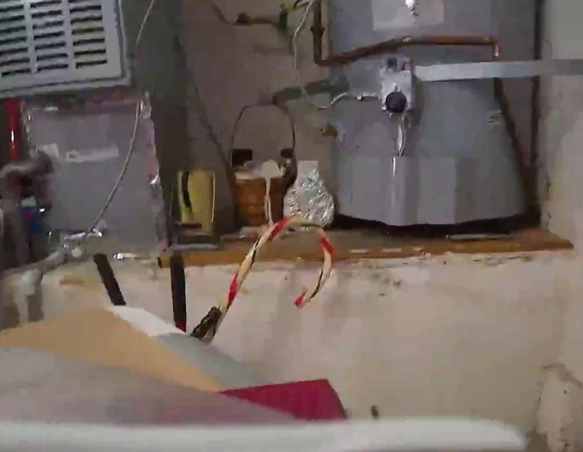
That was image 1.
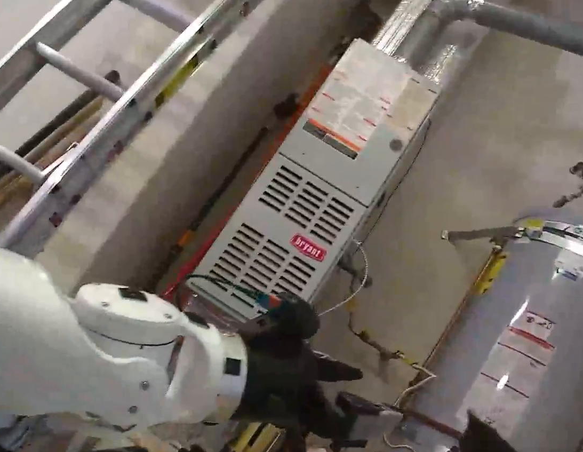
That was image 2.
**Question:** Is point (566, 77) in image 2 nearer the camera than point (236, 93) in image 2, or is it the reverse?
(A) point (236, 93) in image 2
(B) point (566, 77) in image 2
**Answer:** A

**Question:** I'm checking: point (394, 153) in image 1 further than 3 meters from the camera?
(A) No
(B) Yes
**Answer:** A

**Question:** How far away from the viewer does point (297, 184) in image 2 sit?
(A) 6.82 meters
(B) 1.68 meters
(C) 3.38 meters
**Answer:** B

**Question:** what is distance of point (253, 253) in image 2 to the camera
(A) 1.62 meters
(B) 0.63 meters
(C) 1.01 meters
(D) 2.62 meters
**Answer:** A

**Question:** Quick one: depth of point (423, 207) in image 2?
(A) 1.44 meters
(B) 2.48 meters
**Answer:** B

